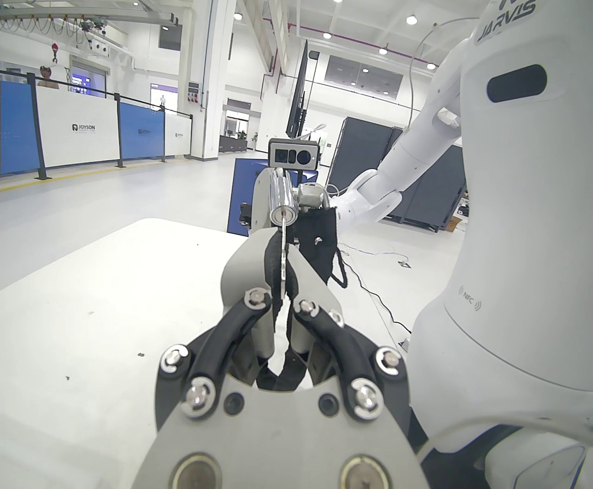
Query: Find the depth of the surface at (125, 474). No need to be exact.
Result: 0.20m.
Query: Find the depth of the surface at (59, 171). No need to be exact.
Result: 2.78m.
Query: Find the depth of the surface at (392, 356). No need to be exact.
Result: 0.07m.
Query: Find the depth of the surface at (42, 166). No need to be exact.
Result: 2.40m.
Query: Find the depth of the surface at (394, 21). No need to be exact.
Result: 4.14m.
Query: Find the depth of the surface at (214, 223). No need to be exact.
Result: 2.40m.
